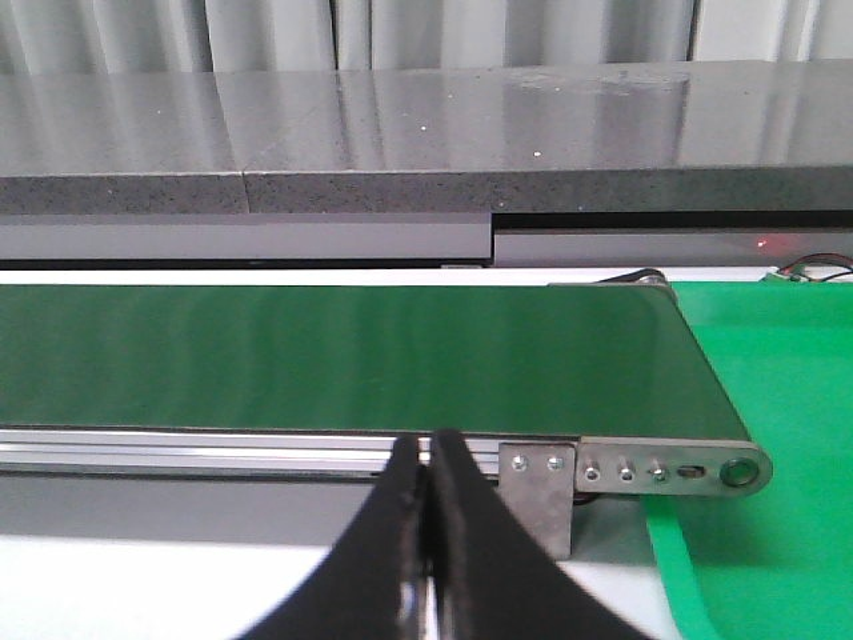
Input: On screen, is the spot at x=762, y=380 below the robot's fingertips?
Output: No.
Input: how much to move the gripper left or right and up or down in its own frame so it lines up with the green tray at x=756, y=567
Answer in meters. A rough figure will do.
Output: 0.15m right / 0.15m down.
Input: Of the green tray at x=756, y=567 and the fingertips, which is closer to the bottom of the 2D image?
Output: The green tray at x=756, y=567.
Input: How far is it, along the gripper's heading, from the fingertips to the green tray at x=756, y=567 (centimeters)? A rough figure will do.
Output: 15cm.
